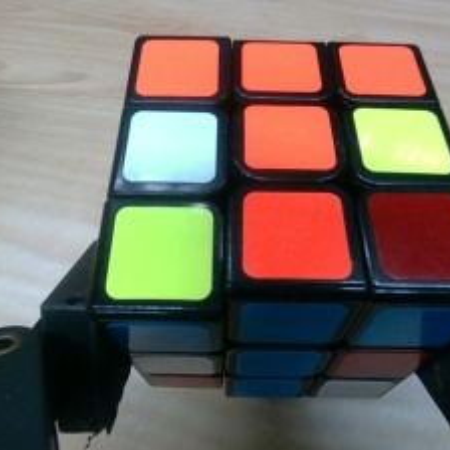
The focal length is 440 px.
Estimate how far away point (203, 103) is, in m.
0.072
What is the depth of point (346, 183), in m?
0.066
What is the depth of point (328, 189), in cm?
6.3
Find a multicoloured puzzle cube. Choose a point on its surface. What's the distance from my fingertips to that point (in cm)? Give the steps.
Where the fingertips would meet: at (256, 266), depth: about 11.2 cm
Multicoloured puzzle cube: at (298, 266), depth: about 5.7 cm
Ahead = object depth - fingertip depth = 5.7 - 11.2 = -5.5 cm
Right of the fingertips: about 0.1 cm
Down from the fingertips: about -0.3 cm
Straight-line distance = sqrt(ahead^2 + right^2 + down^2) = sqrt((-5.5)^2 + 0.1^2 + (-0.3)^2) = 5.5 cm
